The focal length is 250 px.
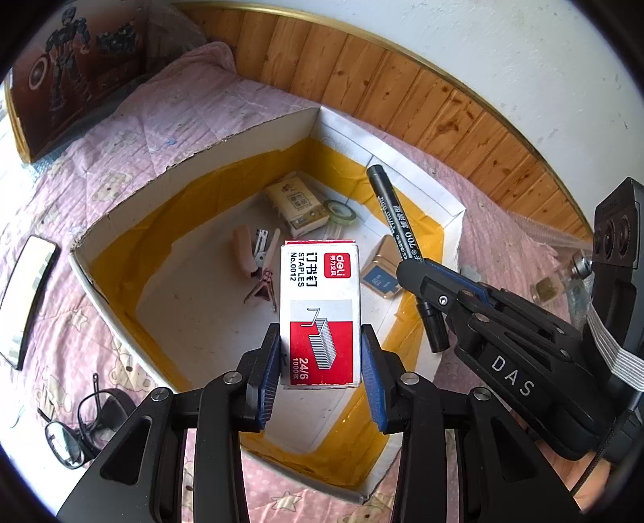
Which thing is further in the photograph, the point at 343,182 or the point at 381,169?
the point at 343,182

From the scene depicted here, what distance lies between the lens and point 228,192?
23.4 cm

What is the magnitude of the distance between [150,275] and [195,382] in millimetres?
107

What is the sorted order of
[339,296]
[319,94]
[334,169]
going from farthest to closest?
[319,94]
[334,169]
[339,296]

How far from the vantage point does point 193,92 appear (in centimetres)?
40.1

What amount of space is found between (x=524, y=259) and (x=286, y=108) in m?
0.716

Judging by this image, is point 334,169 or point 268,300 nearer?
point 268,300

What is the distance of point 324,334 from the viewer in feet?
0.350

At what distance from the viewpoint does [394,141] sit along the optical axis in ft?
1.757

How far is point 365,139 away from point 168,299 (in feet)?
0.919

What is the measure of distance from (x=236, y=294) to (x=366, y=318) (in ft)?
0.476

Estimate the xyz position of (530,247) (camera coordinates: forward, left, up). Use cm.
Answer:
(56.6, -66.5, 6.2)

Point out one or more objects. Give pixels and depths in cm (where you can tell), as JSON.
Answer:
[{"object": "pink stapler", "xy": [244, 254], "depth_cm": 24.4}, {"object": "white cardboard box", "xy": [226, 137]}, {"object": "pen", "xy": [397, 225], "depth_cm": 15.2}, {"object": "phone", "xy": [26, 298]}, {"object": "pink binder clip", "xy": [264, 288]}]

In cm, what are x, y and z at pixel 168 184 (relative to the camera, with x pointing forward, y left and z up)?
(15.2, 11.0, 6.1)

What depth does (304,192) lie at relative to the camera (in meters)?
0.307

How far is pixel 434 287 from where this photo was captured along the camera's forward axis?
4.77 inches

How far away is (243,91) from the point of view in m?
0.464

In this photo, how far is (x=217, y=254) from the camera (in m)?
0.255
